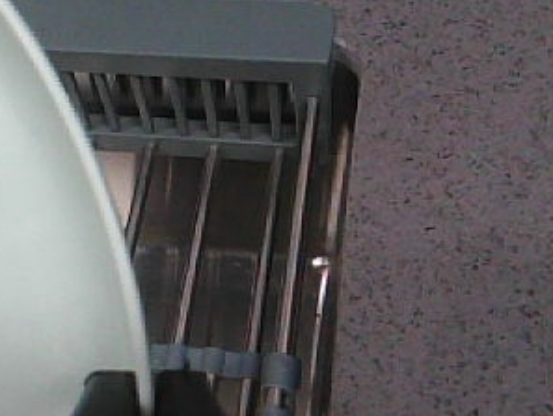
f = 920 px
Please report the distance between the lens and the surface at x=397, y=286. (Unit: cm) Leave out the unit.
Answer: 36.5
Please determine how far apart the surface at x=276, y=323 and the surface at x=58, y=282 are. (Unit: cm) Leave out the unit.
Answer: 25.3
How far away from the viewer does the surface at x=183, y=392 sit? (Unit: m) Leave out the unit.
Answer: 0.107
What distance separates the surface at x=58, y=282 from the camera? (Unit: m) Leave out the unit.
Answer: 0.133
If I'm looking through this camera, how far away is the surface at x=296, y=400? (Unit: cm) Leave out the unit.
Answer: 35.3
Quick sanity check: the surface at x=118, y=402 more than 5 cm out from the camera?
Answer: yep
